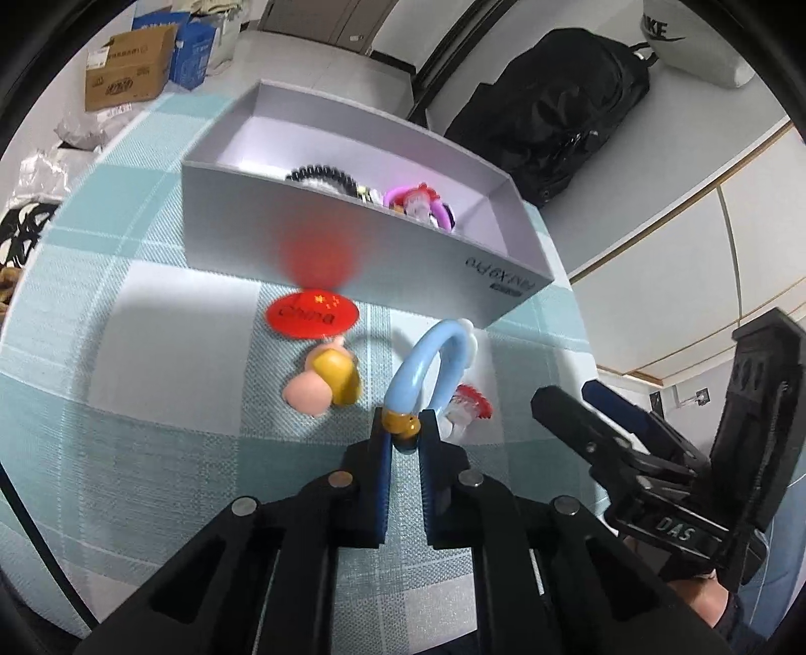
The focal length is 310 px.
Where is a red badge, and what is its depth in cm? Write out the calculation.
Pixel: (313, 314)
Edges: (264, 314), (359, 314)
Span in pixels = 359 - 264 = 95 px
True span ~ 4.2 cm
Distance = focal length * true span / span in pixels = 310 * 4.2 / 95 = 13.7 cm
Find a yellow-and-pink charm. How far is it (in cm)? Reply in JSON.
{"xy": [328, 385], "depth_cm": 11.7}
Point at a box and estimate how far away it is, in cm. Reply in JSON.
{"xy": [352, 262], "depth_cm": 13.3}
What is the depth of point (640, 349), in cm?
75.0
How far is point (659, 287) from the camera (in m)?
0.450
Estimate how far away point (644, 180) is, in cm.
30.7
